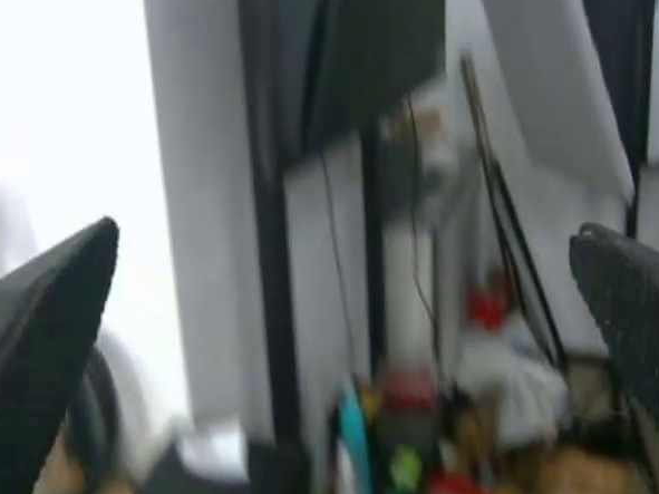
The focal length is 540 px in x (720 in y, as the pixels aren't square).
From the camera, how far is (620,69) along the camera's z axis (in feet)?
4.772

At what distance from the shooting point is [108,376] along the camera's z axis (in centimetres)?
80.3

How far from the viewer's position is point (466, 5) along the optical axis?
8.783ft

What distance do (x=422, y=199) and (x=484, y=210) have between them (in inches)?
52.19

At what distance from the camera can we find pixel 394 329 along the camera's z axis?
1578 mm

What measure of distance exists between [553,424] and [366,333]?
950mm

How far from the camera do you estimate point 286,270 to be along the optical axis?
0.873m

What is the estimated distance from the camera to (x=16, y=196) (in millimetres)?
858

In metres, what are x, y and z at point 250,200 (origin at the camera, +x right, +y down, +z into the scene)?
(-0.132, -0.058, 0.892)

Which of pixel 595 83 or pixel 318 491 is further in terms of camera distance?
pixel 595 83

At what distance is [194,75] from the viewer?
0.793m

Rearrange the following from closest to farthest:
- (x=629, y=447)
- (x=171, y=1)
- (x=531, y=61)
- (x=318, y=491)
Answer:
(x=171, y=1) → (x=318, y=491) → (x=531, y=61) → (x=629, y=447)

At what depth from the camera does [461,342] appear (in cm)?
213.7

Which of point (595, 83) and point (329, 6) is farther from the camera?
point (595, 83)

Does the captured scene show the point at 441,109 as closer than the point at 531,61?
No

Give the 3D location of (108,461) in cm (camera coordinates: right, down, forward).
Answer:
(-34.0, 24.7, 81.6)

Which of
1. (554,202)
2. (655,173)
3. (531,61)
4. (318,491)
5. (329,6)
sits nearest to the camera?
(329,6)

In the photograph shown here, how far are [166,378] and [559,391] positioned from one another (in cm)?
158.7

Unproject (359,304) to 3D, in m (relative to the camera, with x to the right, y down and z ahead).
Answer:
(0.072, 0.106, 1.335)

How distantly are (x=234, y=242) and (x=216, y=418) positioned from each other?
0.715 ft

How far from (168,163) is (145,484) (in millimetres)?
338

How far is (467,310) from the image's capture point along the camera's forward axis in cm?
267.0
